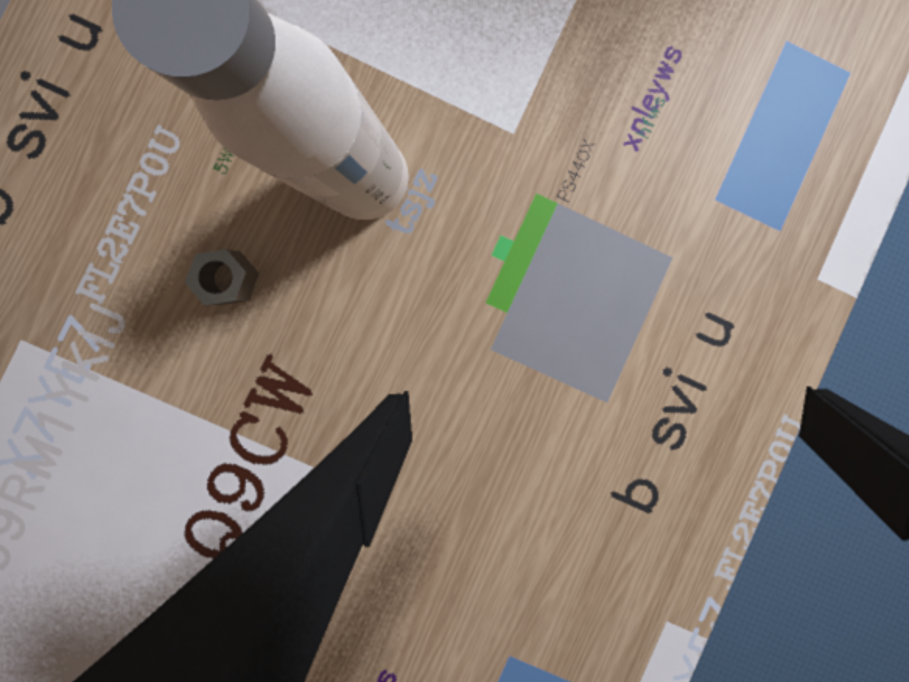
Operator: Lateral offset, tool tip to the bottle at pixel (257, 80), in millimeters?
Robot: 84 millimeters to the left
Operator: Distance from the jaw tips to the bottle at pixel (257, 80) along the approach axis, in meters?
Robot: 0.040 meters
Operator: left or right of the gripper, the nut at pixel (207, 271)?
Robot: Left
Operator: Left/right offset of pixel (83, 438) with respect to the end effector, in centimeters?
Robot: 24.2 centimeters to the left
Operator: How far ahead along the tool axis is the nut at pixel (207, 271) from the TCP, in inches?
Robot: 5.8 inches
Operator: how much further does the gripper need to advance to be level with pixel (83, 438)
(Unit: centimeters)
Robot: 12.8 centimeters
